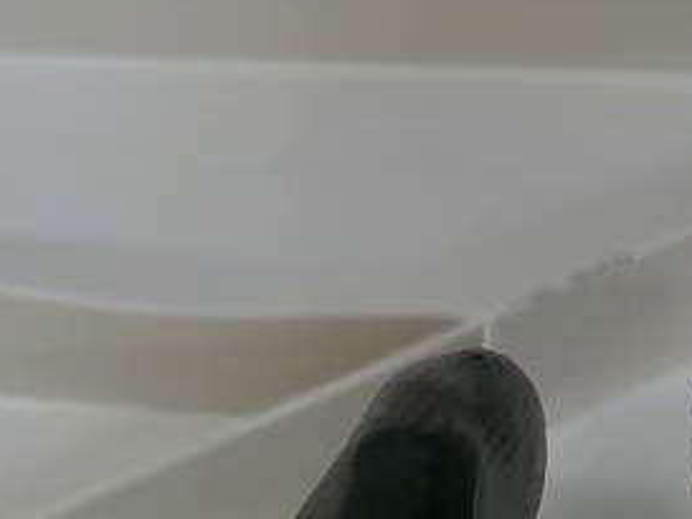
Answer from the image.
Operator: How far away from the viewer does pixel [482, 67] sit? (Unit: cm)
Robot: It's about 19.1 cm away.
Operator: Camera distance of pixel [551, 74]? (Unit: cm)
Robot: Estimated at 18.8 cm.
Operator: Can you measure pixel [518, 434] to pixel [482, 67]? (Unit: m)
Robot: Close to 0.119 m.
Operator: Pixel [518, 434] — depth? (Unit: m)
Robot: Estimated at 0.084 m.
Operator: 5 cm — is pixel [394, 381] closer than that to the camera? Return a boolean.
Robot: False
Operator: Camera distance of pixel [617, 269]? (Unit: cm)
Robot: That's 12.1 cm.
